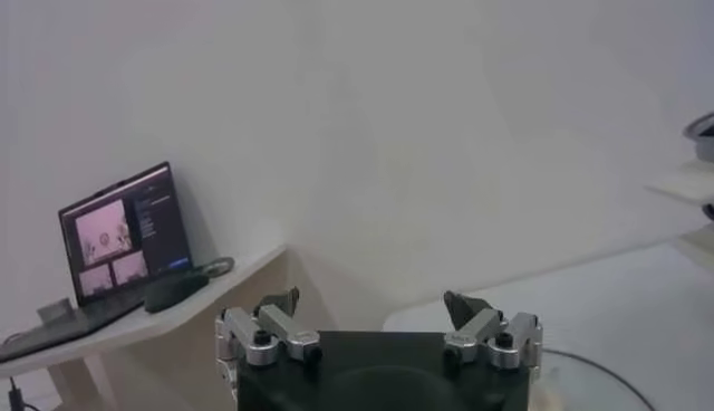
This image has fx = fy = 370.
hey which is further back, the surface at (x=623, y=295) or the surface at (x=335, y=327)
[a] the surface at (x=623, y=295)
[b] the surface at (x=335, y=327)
[b]
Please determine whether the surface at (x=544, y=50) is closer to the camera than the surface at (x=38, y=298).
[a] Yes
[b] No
[a]
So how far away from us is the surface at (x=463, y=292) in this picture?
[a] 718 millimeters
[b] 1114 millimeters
[a]
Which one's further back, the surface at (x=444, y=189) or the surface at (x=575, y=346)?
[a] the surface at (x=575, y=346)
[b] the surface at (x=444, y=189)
[b]
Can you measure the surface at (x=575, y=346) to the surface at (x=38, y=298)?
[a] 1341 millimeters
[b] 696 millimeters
[a]
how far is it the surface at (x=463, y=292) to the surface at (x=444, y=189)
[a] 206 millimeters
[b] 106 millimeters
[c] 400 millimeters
[a]
